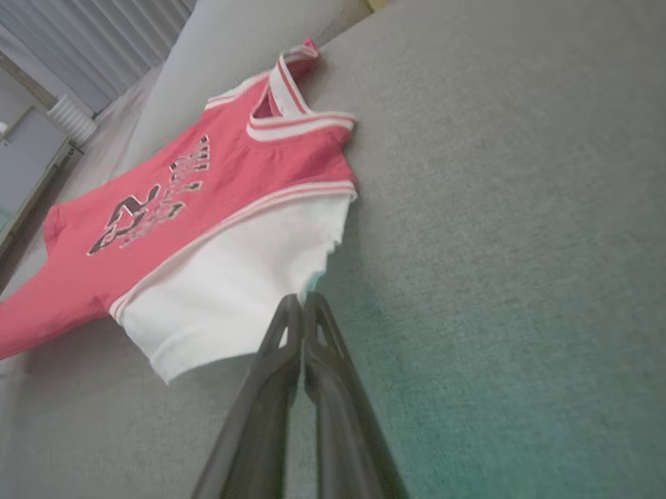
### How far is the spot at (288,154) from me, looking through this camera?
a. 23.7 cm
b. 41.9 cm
a.

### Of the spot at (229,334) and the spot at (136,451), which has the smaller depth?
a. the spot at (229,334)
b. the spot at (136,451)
a.

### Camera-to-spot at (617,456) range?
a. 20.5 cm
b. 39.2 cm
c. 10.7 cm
c.

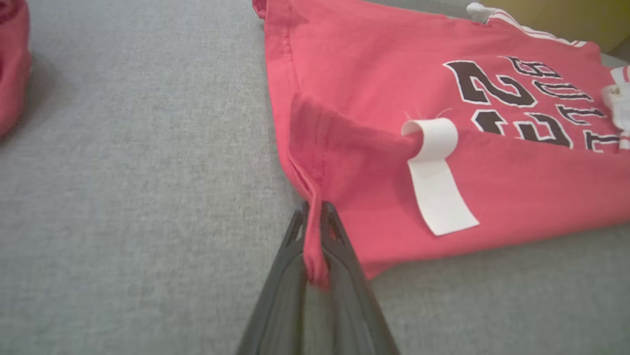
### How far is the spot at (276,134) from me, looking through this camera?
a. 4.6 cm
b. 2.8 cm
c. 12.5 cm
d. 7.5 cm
c.

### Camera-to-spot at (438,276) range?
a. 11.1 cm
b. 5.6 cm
a.

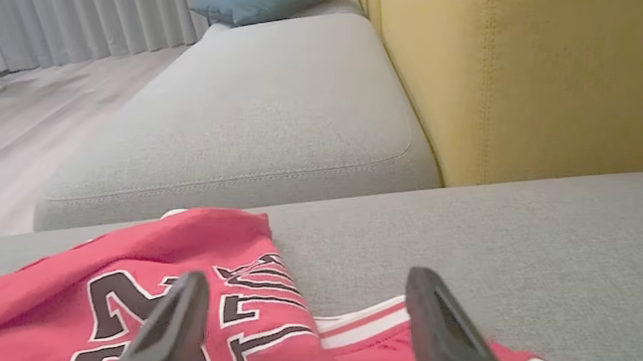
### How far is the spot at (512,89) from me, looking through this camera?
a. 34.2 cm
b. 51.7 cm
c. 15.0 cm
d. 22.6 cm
b.

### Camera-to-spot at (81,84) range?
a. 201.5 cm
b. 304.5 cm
b.

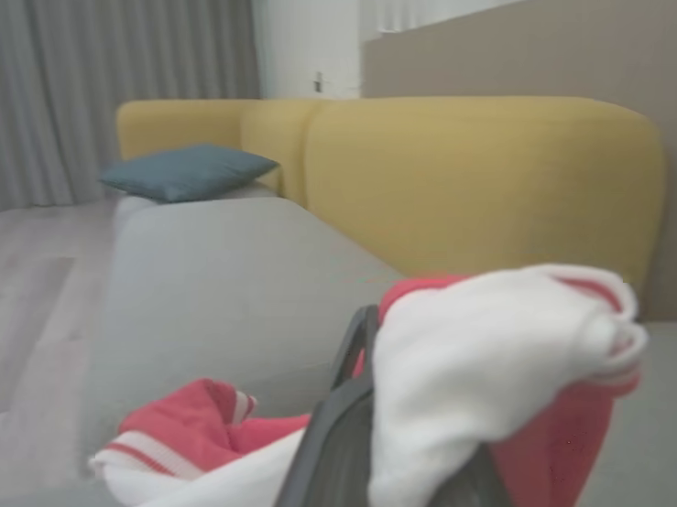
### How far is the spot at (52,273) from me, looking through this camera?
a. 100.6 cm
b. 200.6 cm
b.

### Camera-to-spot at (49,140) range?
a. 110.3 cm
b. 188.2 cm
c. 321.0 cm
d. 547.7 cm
c.

